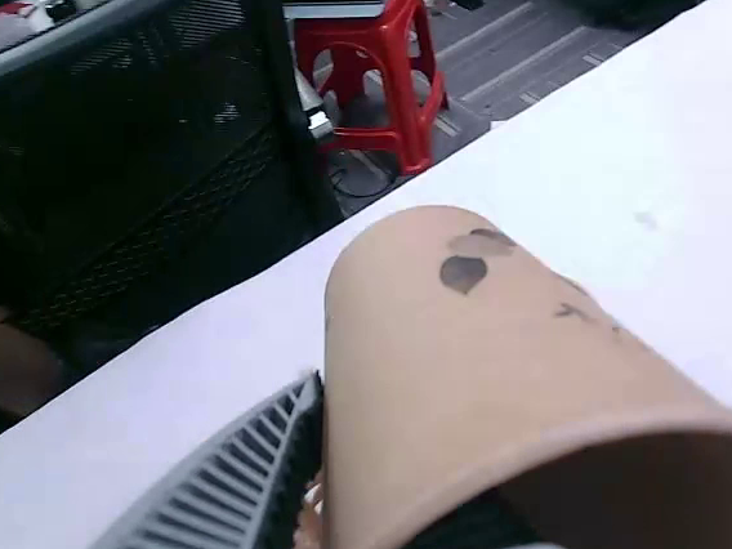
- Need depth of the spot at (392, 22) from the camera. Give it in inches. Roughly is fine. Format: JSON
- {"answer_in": 49}
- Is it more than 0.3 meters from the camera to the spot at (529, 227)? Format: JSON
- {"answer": true}
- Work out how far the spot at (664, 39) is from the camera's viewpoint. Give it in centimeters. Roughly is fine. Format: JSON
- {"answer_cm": 55}
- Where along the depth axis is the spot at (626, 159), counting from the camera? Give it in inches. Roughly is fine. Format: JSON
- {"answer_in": 19}
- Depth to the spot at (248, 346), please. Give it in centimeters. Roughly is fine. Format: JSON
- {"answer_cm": 44}
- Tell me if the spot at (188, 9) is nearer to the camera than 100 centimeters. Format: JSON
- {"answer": true}
